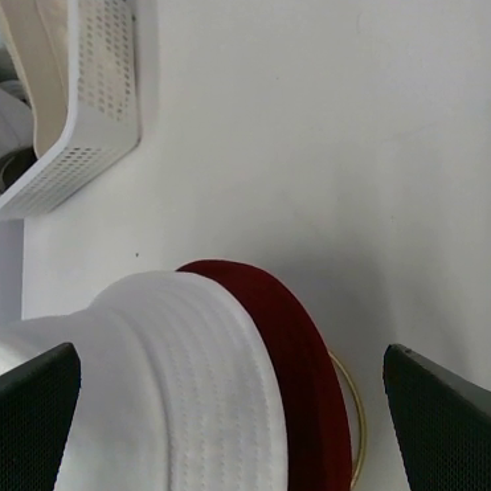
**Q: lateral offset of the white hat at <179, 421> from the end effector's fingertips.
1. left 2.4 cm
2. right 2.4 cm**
1

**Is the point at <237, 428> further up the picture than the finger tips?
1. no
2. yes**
1

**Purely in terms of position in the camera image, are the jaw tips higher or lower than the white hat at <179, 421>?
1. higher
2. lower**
1

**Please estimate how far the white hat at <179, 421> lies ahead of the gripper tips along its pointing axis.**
1.7 cm.

